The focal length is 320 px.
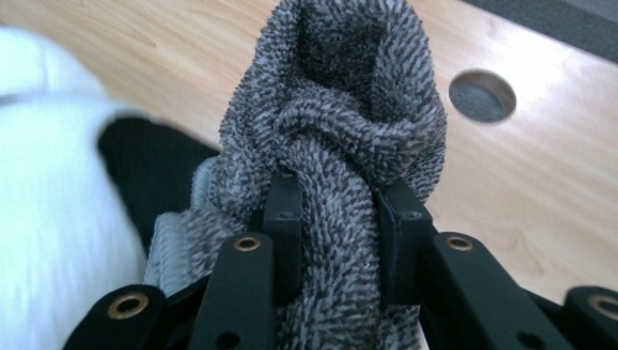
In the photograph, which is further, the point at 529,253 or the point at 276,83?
the point at 529,253

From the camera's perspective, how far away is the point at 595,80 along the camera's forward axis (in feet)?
0.79

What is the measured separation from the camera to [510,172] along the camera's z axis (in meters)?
0.21

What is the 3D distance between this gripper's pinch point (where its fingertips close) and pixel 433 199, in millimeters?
122

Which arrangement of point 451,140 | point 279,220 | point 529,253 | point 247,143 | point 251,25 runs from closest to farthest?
point 279,220 → point 247,143 → point 529,253 → point 451,140 → point 251,25

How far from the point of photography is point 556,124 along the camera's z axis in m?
0.23

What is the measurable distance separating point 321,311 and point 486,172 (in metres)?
0.19

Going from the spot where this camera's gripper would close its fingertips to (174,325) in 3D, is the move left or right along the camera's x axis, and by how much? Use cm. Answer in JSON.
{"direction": "left", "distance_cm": 3.5}

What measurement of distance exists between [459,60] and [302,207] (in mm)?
232

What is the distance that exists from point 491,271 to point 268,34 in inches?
3.21

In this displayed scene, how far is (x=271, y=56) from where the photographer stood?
0.299ft

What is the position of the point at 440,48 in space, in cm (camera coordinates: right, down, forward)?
(10.8, -10.3, 25.8)

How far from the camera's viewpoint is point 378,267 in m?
0.08

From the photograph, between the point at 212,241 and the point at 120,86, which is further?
the point at 120,86

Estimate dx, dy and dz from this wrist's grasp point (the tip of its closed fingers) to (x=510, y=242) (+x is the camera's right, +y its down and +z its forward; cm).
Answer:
(11.8, 3.6, 8.5)

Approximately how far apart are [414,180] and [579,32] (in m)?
1.45

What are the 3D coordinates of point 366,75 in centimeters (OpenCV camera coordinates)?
(1.7, -2.9, 9.3)

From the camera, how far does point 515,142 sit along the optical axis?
0.22 meters

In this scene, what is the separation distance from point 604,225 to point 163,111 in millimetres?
311

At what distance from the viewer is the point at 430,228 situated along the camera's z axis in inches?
2.92

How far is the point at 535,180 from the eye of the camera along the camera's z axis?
0.698 feet

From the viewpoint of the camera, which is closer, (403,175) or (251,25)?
(403,175)

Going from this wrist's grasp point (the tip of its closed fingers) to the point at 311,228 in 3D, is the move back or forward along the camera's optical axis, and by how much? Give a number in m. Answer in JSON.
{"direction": "back", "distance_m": 0.030}

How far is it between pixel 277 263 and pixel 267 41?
0.06 m

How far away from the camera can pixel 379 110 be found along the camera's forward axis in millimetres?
89

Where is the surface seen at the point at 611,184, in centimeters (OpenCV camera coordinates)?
(20.2, 0.7, 21.0)

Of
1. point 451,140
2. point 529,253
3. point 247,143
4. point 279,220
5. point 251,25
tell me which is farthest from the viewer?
point 251,25
